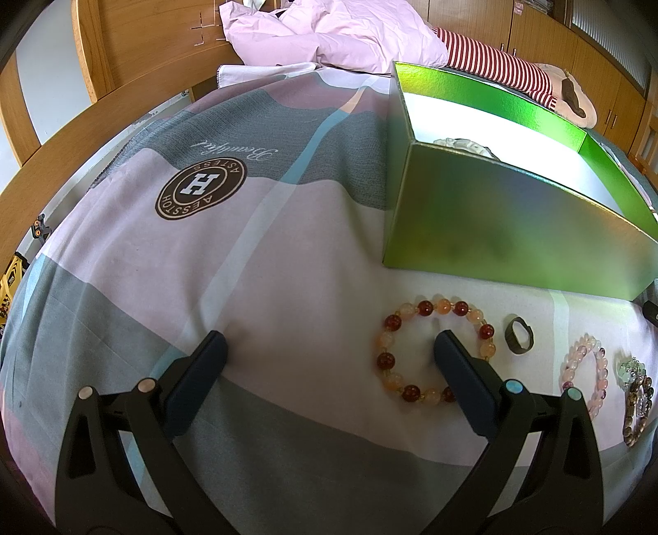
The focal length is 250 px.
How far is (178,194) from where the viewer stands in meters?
0.174

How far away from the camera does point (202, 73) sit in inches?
13.84

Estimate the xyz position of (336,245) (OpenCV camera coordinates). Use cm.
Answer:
(0.4, -0.9, 13.5)

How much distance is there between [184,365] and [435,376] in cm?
10.2

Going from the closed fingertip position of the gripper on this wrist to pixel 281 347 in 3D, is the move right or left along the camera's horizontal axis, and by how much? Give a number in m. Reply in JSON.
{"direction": "left", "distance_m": 0.020}

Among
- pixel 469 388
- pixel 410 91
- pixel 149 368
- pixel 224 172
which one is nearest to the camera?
pixel 469 388

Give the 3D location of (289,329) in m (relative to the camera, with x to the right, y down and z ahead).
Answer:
(-0.017, 0.030, 0.110)

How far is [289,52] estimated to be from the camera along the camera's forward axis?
0.309m

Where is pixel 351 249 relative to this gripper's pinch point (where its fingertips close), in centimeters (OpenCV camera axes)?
(1.2, -4.1, 0.3)

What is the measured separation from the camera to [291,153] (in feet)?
0.653

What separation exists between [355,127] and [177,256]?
0.199 metres

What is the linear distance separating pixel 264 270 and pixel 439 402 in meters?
0.105

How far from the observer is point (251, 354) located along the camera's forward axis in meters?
0.103

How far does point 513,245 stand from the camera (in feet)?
0.319

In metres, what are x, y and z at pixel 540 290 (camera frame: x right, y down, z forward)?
(0.134, 0.018, 0.117)

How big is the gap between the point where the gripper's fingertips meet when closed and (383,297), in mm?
34

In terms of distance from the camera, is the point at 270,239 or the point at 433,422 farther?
the point at 270,239

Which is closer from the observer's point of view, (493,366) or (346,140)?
(493,366)

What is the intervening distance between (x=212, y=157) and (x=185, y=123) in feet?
0.192

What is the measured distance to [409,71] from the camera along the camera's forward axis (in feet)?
0.628

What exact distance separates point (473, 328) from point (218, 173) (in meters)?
0.210

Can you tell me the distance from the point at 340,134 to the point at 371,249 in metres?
0.138

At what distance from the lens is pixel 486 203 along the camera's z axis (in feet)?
0.278

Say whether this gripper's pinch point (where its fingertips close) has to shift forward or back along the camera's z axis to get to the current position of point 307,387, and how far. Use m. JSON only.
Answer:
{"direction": "back", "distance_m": 0.036}

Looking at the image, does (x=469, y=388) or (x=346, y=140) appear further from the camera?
(x=346, y=140)

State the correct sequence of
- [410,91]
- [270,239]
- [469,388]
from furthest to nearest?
[410,91] > [270,239] > [469,388]

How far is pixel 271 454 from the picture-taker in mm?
77
